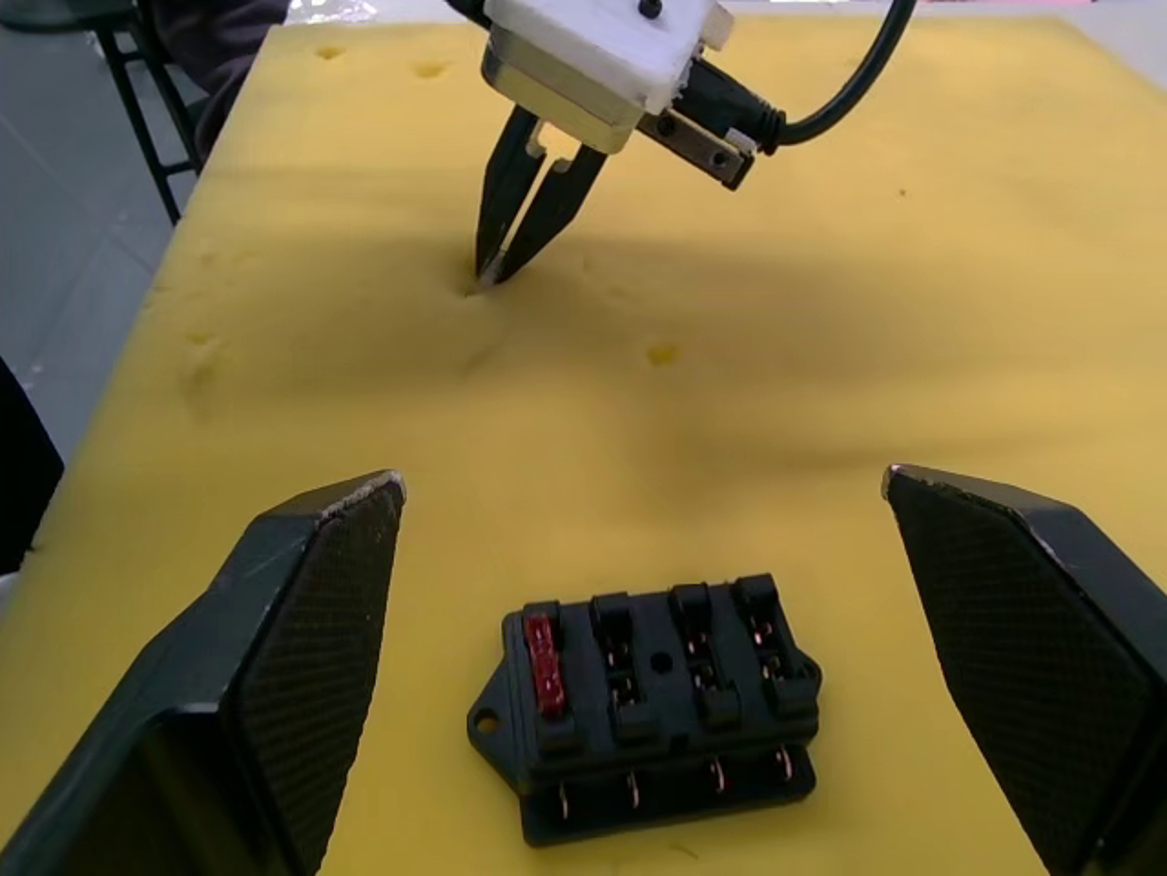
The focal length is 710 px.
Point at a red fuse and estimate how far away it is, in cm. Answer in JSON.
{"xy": [537, 628], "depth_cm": 14.7}
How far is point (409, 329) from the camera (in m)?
0.249
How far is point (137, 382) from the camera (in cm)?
22.9
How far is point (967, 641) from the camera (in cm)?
8.4
